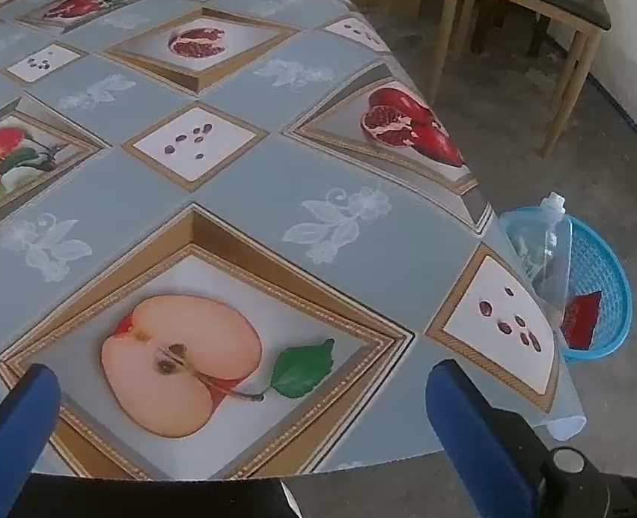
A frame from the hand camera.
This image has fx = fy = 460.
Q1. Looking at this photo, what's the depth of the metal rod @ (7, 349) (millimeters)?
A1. no metal rod in view

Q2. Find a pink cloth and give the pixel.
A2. not in frame

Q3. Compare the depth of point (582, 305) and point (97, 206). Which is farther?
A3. point (582, 305)

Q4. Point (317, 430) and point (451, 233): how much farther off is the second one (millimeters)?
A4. 60

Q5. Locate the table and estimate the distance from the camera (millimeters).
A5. (122, 185), 243 millimetres

